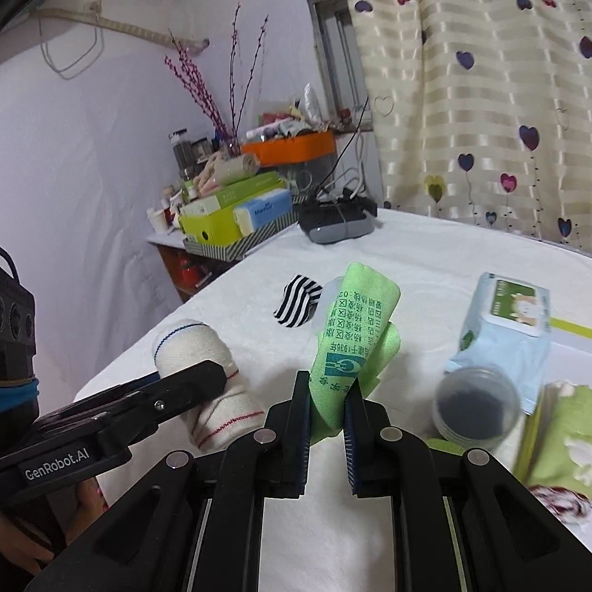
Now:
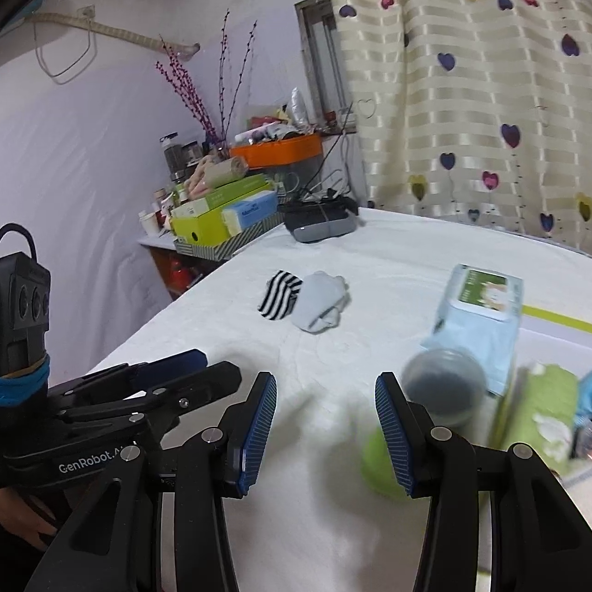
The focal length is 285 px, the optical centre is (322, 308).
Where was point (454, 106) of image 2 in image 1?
[472, 106]
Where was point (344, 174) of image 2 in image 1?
[359, 173]
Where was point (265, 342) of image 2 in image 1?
[283, 350]
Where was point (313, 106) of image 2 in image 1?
[327, 103]
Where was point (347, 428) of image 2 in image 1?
hidden
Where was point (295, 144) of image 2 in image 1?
[308, 141]
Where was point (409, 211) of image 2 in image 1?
[426, 213]
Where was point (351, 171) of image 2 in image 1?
[366, 170]
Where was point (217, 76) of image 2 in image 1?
[227, 72]
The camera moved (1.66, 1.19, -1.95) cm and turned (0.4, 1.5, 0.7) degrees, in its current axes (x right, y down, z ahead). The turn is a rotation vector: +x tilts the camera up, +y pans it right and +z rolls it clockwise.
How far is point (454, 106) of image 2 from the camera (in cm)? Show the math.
In image 1: (472, 106)
Lens distortion: too large to triangulate
Estimated depth ~ 49.8 cm
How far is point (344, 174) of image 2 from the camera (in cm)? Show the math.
In image 1: (359, 173)
Lens distortion: too large to triangulate
Estimated depth ~ 84.9 cm
